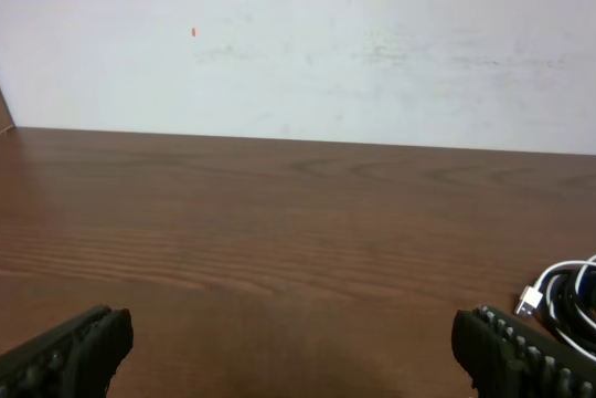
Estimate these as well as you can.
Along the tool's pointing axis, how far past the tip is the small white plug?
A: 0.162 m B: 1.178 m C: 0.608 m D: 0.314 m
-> A
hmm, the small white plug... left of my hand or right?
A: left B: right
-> B
